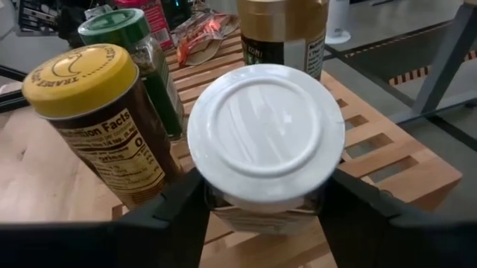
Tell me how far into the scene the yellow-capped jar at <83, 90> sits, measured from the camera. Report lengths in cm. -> 10.1 cm
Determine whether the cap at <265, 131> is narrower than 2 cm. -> no
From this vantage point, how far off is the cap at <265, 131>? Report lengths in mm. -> 77 mm
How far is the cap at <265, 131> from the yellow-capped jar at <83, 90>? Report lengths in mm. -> 79 mm
